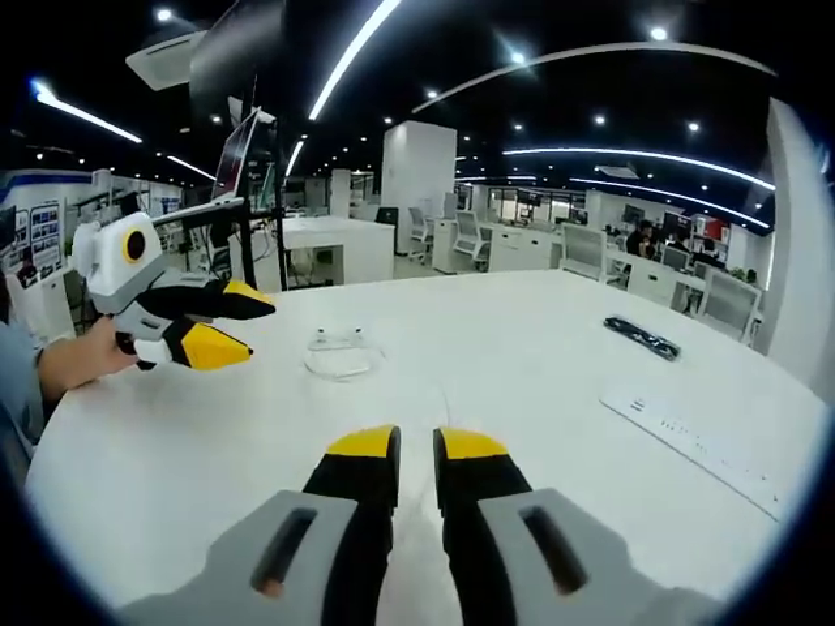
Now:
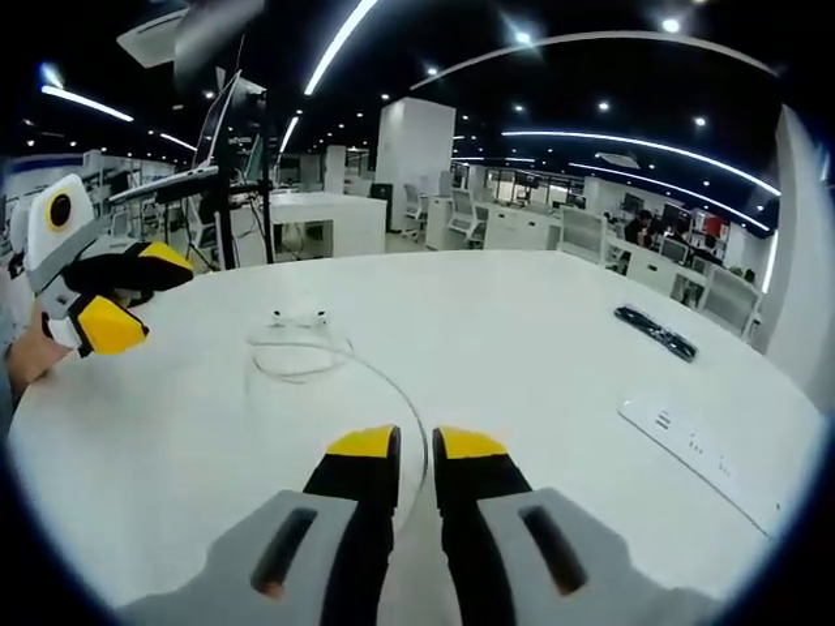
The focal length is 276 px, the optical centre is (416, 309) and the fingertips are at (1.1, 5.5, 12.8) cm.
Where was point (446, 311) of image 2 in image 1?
[459, 327]
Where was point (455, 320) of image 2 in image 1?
[467, 334]
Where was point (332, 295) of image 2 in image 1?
[362, 316]
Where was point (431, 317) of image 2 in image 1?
[446, 332]
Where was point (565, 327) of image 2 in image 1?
[558, 337]
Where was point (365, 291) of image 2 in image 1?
[390, 312]
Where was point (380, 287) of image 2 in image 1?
[401, 309]
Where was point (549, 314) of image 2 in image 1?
[545, 327]
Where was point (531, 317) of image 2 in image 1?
[529, 330]
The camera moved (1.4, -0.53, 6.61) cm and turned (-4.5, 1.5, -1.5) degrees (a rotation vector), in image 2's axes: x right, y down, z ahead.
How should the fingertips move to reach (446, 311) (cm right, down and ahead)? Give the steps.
Same point in image 1: (459, 327)
Lens distortion: small
Without the rotation = (459, 327) rotated by (4.5, -1.5, 1.5) degrees = (451, 306)
Parallax in x = 451 − 446 = 5 px, too small to triangulate
Estimated depth ≈ 30.3 cm
Right of the camera = (x − centre x) × depth ÷ focal length = (446 − 416) × 30.3 ÷ 276 = 3.3 cm
Down from the camera = (y − centre y) × depth ÷ focal length = (311 − 309) × 30.3 ÷ 276 = 0.2 cm
Offset = (right, down, depth) − fingertips = (3.3, 0.2, 30.3) − (1.1, 5.5, 12.8) = (2.2, -5.3, 17.5) cm
Between the fingers? no
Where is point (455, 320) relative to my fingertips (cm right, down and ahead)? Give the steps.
Same point in image 1: (467, 334)
Lens distortion: small
Without the rotation = (467, 334) rotated by (4.5, -1.5, 1.5) degrees = (459, 313)
Parallax in y = 313 − 320 = -7 px, too small to triangulate
Estimated depth ≈ 28.4 cm
Right of the camera = (x − centre x) × depth ÷ focal length = (455 − 416) × 28.4 ÷ 276 = 4.0 cm
Down from the camera = (y − centre y) × depth ÷ focal length = (320 − 309) × 28.4 ÷ 276 = 1.1 cm
Offset = (right, down, depth) − fingertips = (4.0, 1.1, 28.4) − (1.1, 5.5, 12.8) = (2.9, -4.4, 15.6) cm
Between the fingers? no
